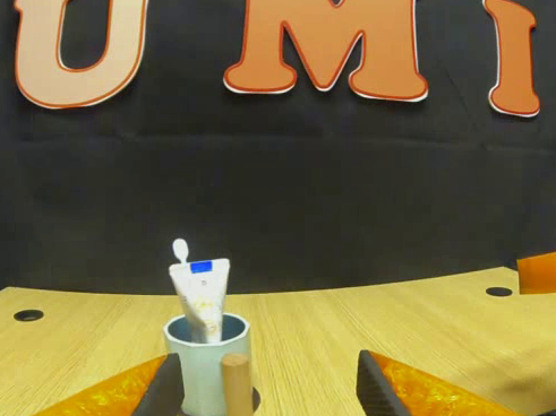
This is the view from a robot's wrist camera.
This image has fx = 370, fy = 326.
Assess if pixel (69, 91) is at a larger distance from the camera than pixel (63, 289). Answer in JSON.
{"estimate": false}

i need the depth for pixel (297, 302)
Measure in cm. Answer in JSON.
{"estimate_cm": 67.1}

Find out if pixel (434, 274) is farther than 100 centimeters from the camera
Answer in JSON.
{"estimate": false}

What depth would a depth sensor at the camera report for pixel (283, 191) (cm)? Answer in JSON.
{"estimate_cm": 65.7}

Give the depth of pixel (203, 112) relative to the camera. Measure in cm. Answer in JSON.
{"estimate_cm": 60.5}

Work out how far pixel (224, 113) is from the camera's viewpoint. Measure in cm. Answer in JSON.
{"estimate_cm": 60.9}

